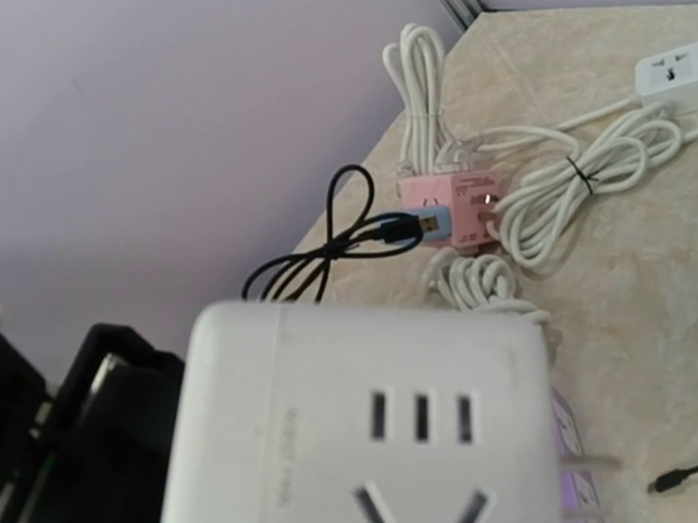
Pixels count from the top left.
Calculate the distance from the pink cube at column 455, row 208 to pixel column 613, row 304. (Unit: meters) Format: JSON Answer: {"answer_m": 0.143}
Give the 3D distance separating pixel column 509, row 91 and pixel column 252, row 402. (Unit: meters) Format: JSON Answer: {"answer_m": 0.631}
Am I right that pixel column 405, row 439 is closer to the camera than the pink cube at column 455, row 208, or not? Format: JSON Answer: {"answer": true}
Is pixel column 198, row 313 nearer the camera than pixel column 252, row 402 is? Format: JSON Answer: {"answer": false}
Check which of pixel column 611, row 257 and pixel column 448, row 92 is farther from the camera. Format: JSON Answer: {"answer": "pixel column 448, row 92"}
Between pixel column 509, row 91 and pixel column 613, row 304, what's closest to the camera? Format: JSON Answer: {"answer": "pixel column 613, row 304"}
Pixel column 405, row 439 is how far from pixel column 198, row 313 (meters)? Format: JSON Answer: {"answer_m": 0.690}
